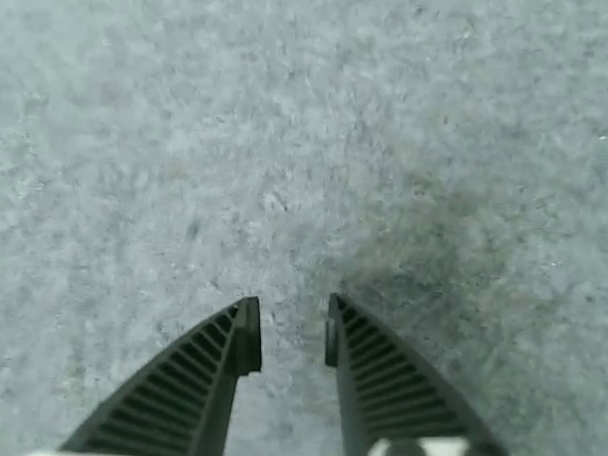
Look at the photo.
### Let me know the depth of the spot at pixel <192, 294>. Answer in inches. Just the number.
8.7

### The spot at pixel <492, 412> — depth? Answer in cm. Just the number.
19.3

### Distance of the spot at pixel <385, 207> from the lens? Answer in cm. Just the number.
22.8

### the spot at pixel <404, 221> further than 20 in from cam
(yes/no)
No

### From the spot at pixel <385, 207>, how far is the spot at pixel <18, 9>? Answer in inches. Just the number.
10.3

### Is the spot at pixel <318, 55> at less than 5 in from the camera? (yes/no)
No

